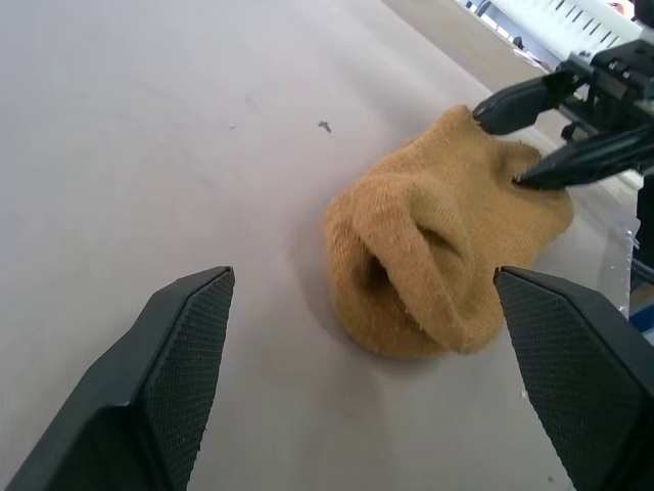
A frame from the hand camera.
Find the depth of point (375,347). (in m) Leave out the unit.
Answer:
0.120
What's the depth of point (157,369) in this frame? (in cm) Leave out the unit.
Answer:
6.1
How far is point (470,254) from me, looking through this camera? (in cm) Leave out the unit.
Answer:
13.0
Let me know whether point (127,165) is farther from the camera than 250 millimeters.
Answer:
No.
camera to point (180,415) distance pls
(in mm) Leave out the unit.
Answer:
68
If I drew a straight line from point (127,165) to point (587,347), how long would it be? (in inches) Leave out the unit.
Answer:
5.1
